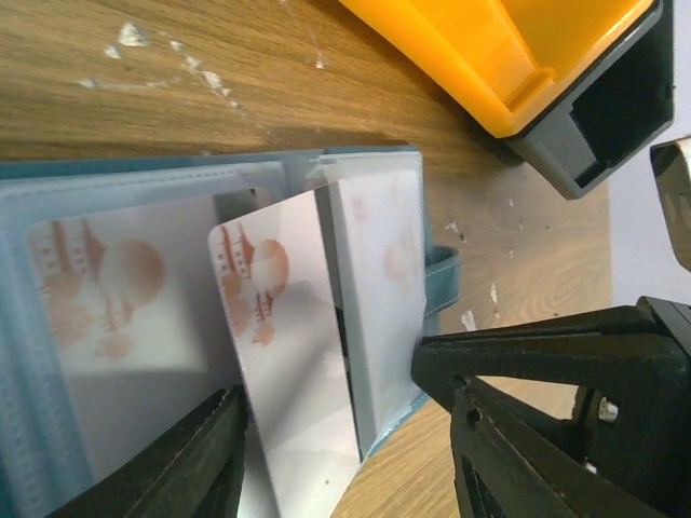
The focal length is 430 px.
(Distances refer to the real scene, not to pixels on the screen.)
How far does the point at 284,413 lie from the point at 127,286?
49 mm

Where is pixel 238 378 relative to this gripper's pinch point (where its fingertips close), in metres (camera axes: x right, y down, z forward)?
(-0.025, -0.008, 0.002)

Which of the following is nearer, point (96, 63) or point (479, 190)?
point (96, 63)

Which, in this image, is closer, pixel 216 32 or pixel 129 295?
pixel 129 295

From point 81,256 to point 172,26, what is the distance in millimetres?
60

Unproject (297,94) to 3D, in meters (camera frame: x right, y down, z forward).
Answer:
(-0.014, -0.051, 0.126)

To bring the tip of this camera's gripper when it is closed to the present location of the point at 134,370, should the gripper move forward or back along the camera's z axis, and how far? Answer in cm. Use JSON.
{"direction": "back", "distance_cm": 1.7}

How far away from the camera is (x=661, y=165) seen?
131mm

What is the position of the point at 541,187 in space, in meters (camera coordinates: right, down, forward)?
(0.145, -0.056, 0.309)

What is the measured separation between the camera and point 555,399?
0.332 m

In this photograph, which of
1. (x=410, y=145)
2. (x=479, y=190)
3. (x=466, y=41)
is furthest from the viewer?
(x=479, y=190)

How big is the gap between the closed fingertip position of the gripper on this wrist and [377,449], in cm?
5.8

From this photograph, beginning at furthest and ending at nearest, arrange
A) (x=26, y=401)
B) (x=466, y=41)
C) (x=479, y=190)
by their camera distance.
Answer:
(x=479, y=190) > (x=466, y=41) > (x=26, y=401)

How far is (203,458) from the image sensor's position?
74mm

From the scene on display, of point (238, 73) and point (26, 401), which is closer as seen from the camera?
point (26, 401)

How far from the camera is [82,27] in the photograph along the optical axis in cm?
8.3

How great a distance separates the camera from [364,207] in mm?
125

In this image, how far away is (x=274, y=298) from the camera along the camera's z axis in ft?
0.322

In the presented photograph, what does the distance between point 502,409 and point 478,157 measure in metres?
0.175

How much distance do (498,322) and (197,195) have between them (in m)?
0.202

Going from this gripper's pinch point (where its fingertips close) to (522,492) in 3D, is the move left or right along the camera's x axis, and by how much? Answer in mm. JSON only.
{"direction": "right", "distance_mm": 26}

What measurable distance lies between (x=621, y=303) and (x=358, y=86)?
1.834ft

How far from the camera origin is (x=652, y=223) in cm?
52.7

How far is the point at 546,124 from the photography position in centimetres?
18.0

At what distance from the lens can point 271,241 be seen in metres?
0.097

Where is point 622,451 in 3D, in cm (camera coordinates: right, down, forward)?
(7.9, 5.3, 11.9)

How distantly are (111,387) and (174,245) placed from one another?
29 millimetres
